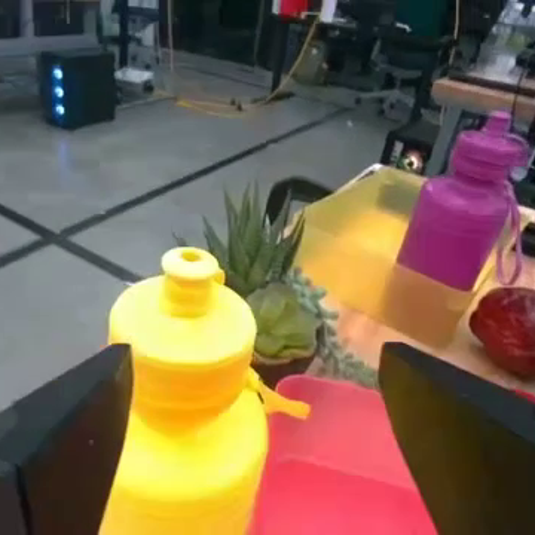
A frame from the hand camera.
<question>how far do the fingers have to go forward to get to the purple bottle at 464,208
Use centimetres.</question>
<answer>About 28.5cm, forward only.</answer>
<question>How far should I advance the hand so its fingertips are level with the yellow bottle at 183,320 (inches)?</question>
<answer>Looks like 1.4in.</answer>
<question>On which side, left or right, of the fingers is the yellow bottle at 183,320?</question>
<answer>Left, that's it.</answer>
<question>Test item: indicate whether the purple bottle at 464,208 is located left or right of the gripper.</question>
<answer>Right, no doubt.</answer>
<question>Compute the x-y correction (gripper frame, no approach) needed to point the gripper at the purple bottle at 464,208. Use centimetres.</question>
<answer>Shift 18.5cm to the right and 2.8cm down.</answer>
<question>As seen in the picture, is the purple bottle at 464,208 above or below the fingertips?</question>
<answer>In the picture, the purple bottle at 464,208 is above the fingertips.</answer>
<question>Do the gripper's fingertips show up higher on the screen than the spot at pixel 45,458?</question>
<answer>Yes.</answer>
